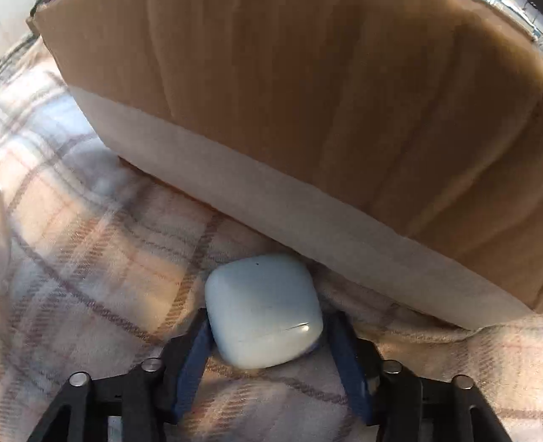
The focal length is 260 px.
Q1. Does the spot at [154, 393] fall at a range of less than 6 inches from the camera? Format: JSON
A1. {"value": true}

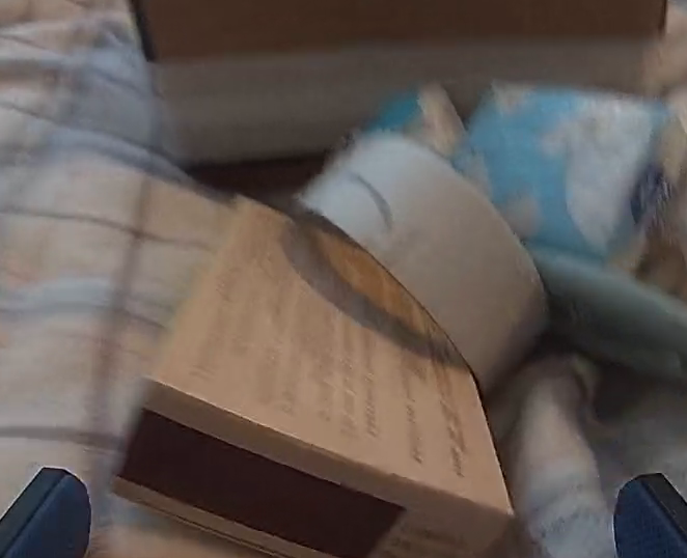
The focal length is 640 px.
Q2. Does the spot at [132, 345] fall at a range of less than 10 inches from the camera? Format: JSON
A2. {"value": true}

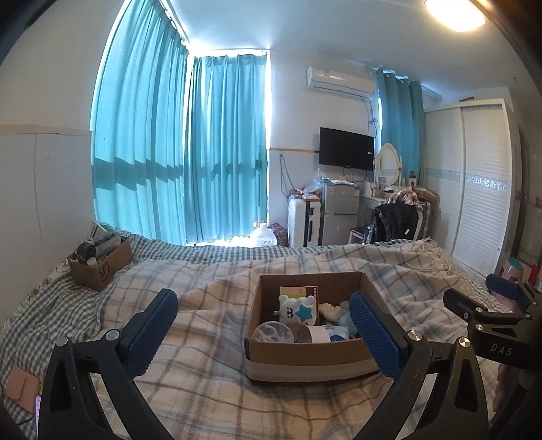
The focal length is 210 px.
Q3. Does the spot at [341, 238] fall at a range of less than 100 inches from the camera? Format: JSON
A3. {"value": true}

